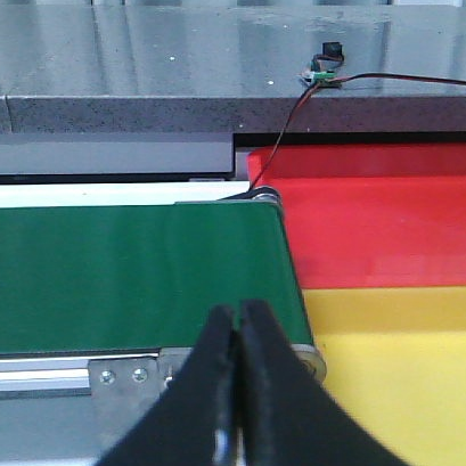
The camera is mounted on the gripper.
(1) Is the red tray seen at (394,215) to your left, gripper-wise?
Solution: No
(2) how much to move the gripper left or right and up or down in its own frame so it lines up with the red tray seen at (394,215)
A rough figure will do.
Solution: Move the gripper 15 cm right and 14 cm down.
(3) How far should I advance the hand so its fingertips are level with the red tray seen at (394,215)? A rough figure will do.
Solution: 40 cm ahead.
